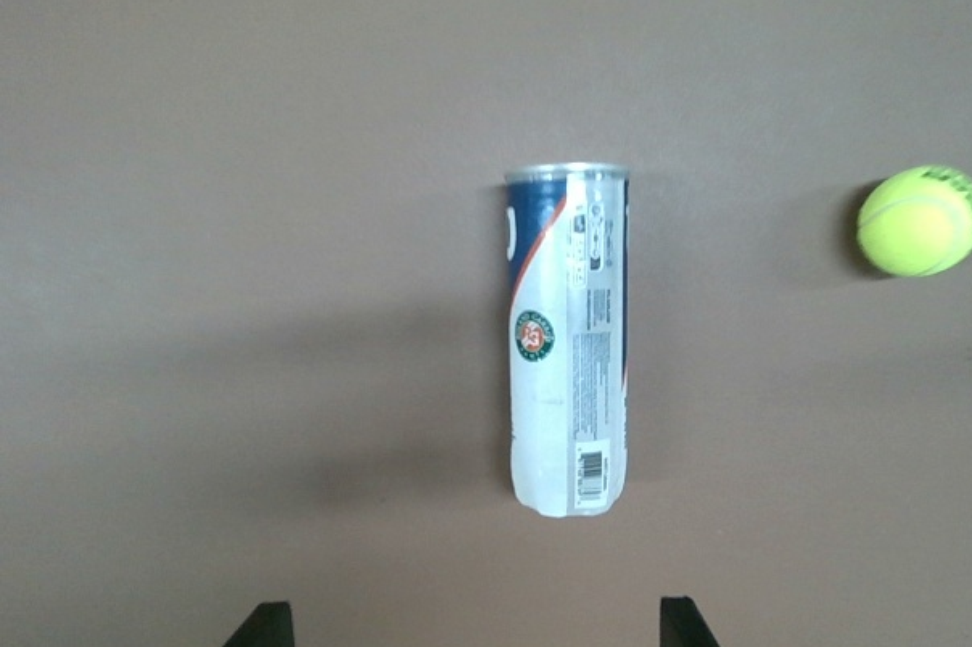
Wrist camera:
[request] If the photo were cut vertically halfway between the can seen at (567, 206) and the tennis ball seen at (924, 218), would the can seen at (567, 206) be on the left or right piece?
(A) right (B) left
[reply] (B)
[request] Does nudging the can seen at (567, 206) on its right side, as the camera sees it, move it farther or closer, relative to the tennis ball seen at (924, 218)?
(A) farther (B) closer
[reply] (A)
